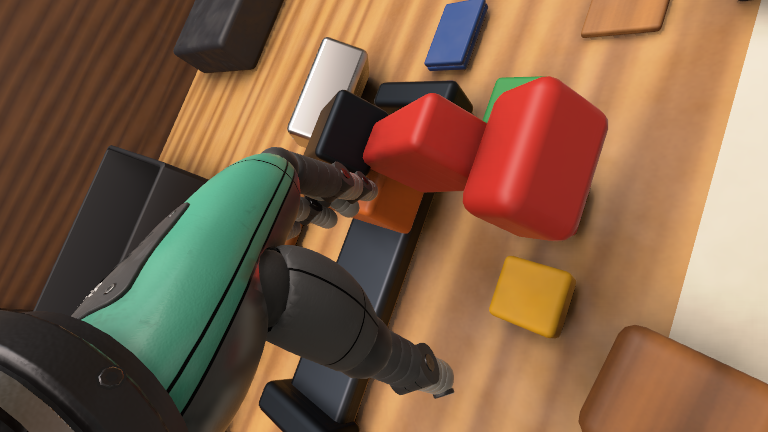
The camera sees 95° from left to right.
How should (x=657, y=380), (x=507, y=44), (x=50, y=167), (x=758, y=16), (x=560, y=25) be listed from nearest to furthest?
(x=657, y=380) → (x=758, y=16) → (x=560, y=25) → (x=507, y=44) → (x=50, y=167)

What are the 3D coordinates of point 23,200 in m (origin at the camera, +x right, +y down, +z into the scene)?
(-1.426, -0.061, 1.386)

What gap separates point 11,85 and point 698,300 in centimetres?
198.5

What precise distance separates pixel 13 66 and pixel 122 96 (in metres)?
0.33

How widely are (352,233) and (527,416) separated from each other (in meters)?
0.23

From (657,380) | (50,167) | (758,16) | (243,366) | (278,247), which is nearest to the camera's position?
(243,366)

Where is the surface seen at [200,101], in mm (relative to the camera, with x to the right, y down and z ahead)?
(-409, -255, 781)

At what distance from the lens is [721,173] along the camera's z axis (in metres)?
0.24

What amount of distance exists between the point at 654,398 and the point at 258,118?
2.051 ft

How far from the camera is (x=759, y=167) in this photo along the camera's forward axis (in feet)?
0.76

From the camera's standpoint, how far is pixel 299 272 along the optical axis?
97 millimetres

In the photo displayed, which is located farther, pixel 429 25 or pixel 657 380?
pixel 429 25

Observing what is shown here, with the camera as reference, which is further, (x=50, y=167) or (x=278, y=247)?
(x=50, y=167)

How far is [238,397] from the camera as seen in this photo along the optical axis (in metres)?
0.08

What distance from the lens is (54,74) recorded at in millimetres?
1376

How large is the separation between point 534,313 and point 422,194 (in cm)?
14.2

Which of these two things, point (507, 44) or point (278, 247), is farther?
point (507, 44)

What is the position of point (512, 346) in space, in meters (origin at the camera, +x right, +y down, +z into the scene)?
(0.104, 0.106, 0.285)

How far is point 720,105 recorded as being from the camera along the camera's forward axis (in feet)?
0.83

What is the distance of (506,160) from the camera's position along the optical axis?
0.16 metres

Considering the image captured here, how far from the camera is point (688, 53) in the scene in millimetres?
274

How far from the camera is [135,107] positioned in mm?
1596

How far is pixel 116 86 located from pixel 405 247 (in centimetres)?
178.1
